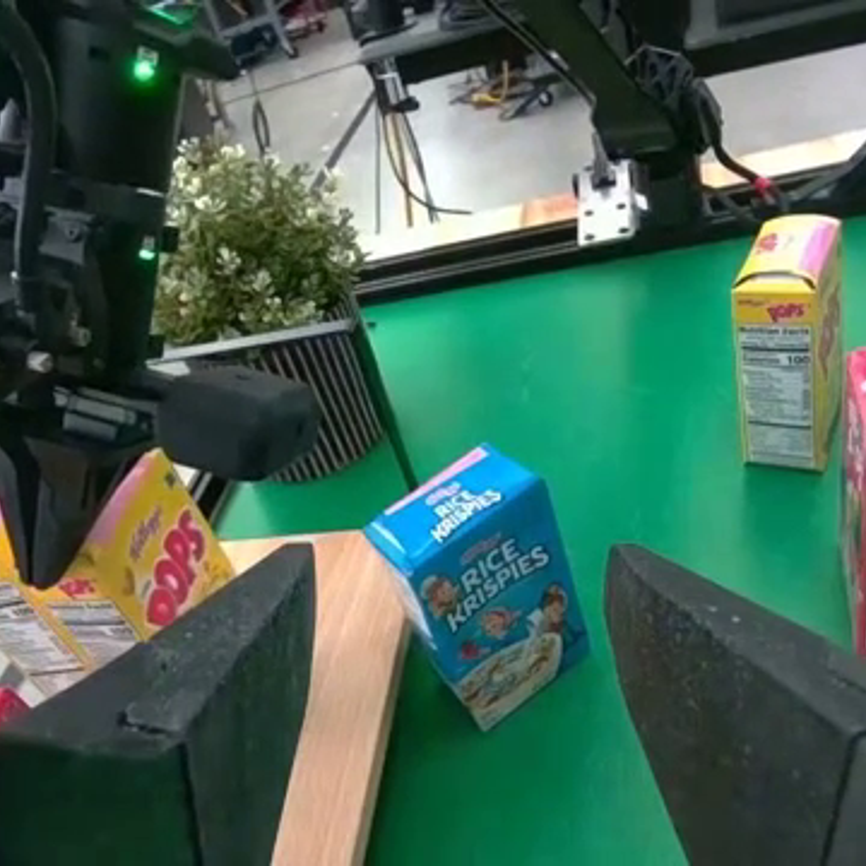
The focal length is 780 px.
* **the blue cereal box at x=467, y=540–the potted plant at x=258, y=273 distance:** 250 millimetres
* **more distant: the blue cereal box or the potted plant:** the potted plant
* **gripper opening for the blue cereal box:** 75 millimetres
